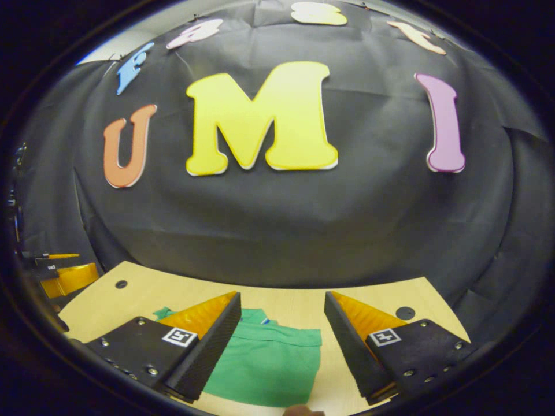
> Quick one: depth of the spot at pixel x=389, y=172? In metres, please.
0.348
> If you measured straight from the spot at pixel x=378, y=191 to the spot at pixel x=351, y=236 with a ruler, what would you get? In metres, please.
0.134
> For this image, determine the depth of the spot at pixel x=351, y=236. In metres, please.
0.401
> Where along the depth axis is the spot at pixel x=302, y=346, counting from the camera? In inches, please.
10.5
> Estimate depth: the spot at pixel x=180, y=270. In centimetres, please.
50.3
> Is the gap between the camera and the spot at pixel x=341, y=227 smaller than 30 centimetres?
no
